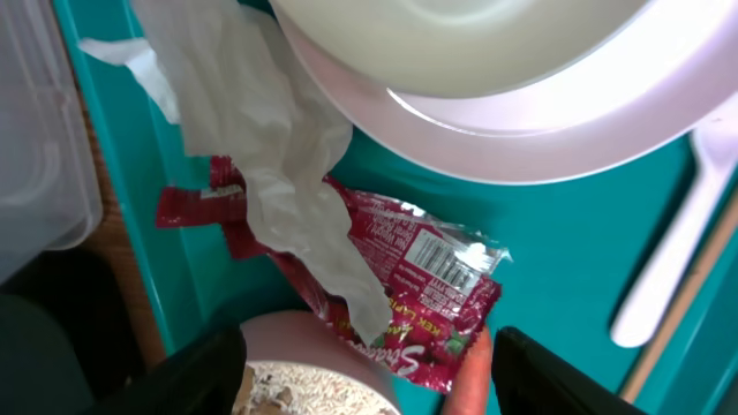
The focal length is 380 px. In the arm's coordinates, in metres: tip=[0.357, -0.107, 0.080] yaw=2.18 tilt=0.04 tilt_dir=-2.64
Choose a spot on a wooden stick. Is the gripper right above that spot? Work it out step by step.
Wooden stick: at (664, 330)
Spot straight below the gripper: (367, 214)
Offset right in the image ≈ 0.158 m
Offset up in the image ≈ -0.069 m
Image right, in the arm's axes = (cos(yaw), sin(yaw)) = (cos(2.18), sin(2.18)) = (-0.572, 0.820)
Image up, in the arm's axes = (-sin(yaw), cos(yaw)) = (-0.820, -0.572)
Move = offset right * image right + offset up * image up = 0.158 * (-0.572, 0.820) + (-0.069) * (-0.820, -0.572) = (-0.034, 0.169) m
New position = tip + move = (0.357, -0.107) + (-0.034, 0.169) = (0.323, 0.062) m
Length of the move = sqrt((-0.034)^2 + 0.169^2) = 0.172 m
Lined up (within 0.02 m)? 0.172 >= 0.02, so no
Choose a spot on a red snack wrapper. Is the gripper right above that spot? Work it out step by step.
Red snack wrapper: at (431, 263)
Spot straight below the gripper: (367, 214)
Offset right in the image ≈ 0.028 m
Offset up in the image ≈ -0.019 m
Image right, in the arm's axes = (cos(yaw), sin(yaw)) = (cos(2.18), sin(2.18)) = (-0.572, 0.820)
Image up, in the arm's axes = (-sin(yaw), cos(yaw)) = (-0.820, -0.572)
Move = offset right * image right + offset up * image up = 0.028 * (-0.572, 0.820) + (-0.019) * (-0.820, -0.572) = (0.000, 0.034) m
New position = tip + move = (0.357, -0.107) + (0.000, 0.034) = (0.357, -0.073) m
Length of the move = sqrt(0.000^2 + 0.034^2) = 0.034 m
Lined up (within 0.02 m)? 0.034 >= 0.02, so no
